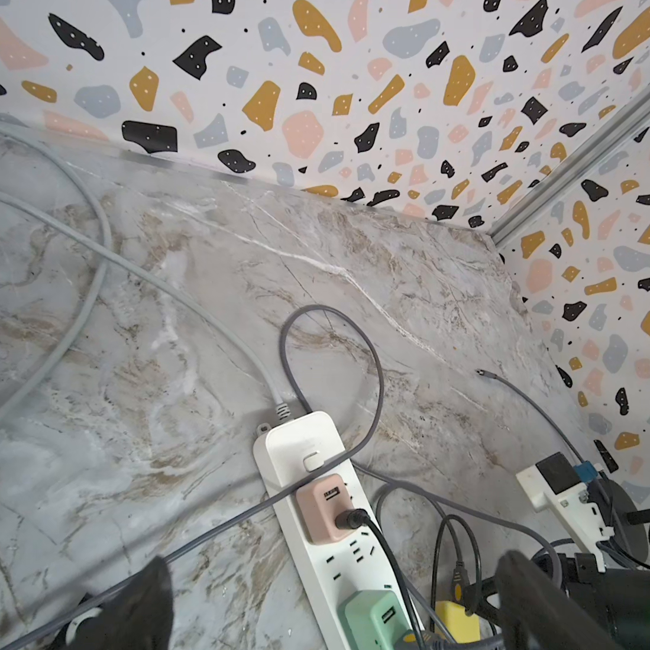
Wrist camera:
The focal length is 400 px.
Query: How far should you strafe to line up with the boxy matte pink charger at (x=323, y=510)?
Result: 7 millimetres left, more or less.
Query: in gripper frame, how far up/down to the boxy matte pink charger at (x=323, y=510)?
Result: Move the gripper 132 millimetres down.
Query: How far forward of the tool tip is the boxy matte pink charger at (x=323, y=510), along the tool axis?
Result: Around 139 millimetres forward.
